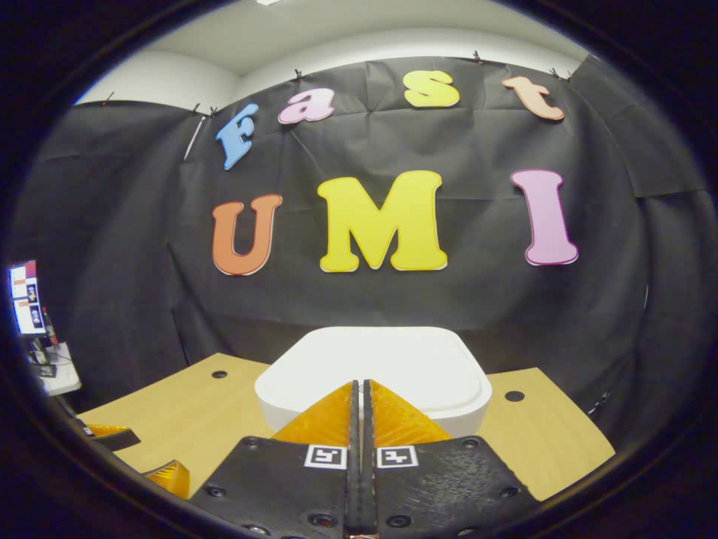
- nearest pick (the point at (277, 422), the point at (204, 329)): point at (277, 422)
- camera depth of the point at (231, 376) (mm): 616
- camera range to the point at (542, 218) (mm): 477
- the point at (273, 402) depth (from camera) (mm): 148
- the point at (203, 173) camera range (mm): 823
